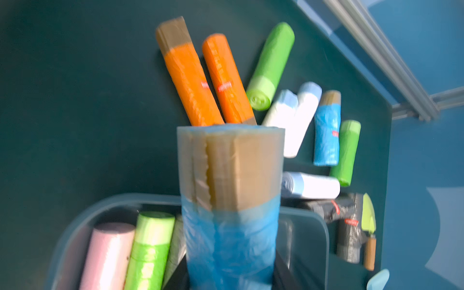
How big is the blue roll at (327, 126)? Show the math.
Actual span ≈ 15.0 cm
Edge pixels: (326, 165), (328, 91)
Apparent span = √((328 − 326)² + (165 − 91)²) = 74 px
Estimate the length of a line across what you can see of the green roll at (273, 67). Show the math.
Actual span ≈ 4.5 cm
Edge pixels: (258, 61), (283, 71)
Apparent span = √((283 − 258)² + (71 − 61)²) = 27 px
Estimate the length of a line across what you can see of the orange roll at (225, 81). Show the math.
Actual span ≈ 4.0 cm
Edge pixels: (214, 86), (239, 77)
Apparent span = √((239 − 214)² + (86 − 77)²) = 27 px
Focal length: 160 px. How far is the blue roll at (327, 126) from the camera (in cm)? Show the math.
Depth = focal length × actual span ÷ apparent span = 160 × 15.0 ÷ 74 = 32.4 cm
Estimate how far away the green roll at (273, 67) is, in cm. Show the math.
Depth = focal length × actual span ÷ apparent span = 160 × 4.5 ÷ 27 = 26.7 cm
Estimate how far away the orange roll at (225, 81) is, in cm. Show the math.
Depth = focal length × actual span ÷ apparent span = 160 × 4.0 ÷ 27 = 23.7 cm
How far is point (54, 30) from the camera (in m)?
0.18
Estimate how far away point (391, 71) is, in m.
0.42
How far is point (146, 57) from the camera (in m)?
0.22
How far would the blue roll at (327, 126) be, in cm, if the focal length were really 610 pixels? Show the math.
Depth = focal length × actual span ÷ apparent span = 610 × 15.0 ÷ 74 = 123.6 cm
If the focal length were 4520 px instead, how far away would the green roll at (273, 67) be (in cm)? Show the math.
Depth = focal length × actual span ÷ apparent span = 4520 × 4.5 ÷ 27 = 753.3 cm
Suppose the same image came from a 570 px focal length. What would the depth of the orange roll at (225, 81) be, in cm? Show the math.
Depth = focal length × actual span ÷ apparent span = 570 × 4.0 ÷ 27 = 84.4 cm
